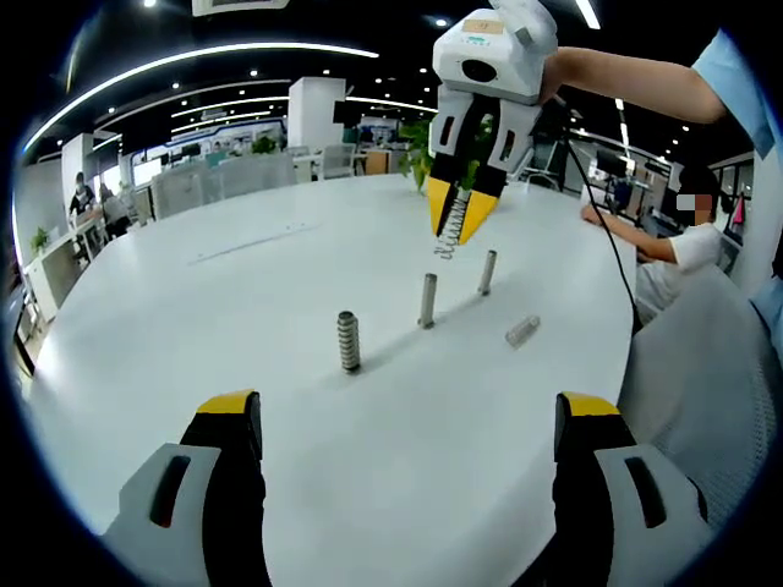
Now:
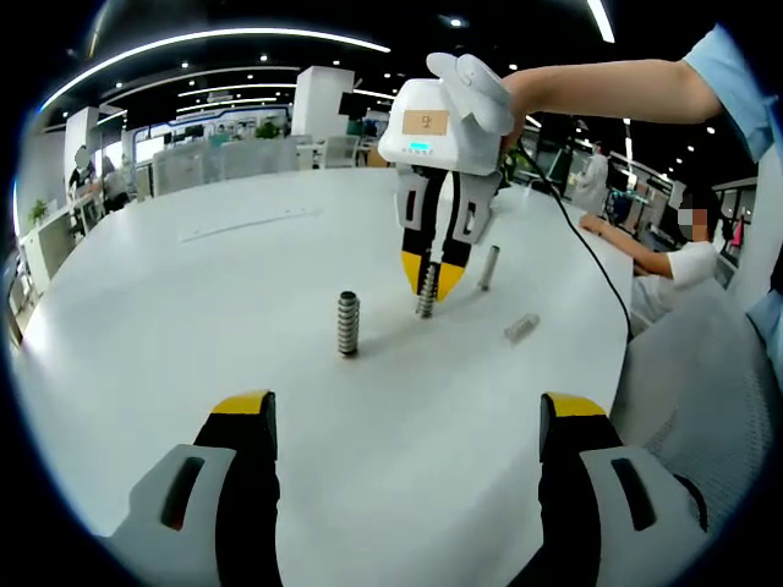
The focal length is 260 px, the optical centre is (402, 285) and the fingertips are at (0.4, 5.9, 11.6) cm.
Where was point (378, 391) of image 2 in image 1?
[382, 405]
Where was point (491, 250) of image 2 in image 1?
[488, 254]
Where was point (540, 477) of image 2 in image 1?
[554, 476]
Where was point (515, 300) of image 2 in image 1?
[516, 302]
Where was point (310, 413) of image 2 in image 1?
[315, 429]
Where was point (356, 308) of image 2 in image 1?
[355, 327]
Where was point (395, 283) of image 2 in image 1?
[395, 294]
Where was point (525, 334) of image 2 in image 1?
[527, 337]
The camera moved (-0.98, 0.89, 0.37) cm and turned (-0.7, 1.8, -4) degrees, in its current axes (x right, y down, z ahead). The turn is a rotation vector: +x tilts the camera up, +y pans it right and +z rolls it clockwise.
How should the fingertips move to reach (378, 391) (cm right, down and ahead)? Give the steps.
Match in image 1: (382, 405)
Lens distortion: too large to triangulate
Depth by eye ≈ 17.8 cm
Right of the camera ≈ -1.7 cm
Down from the camera ≈ 7.8 cm
From the fingertips = (right, down, depth) - fingertips = (-1.7, 7.8, 17.8) - (0.4, 5.9, 11.6) = (-2.1, 1.9, 6.2) cm
Would closing now pinch that exact spot? no
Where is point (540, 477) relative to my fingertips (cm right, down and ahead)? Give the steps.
Match in image 1: (554, 476)
Lens distortion: too large to triangulate
Depth by eye ≈ 12.1 cm
Right of the camera ≈ 9.3 cm
Down from the camera ≈ 13.1 cm
From the fingertips = (right, down, depth) - fingertips = (9.3, 13.1, 12.1) - (0.4, 5.9, 11.6) = (8.9, 7.2, 0.5) cm
Would closing now pinch that exact spot? no
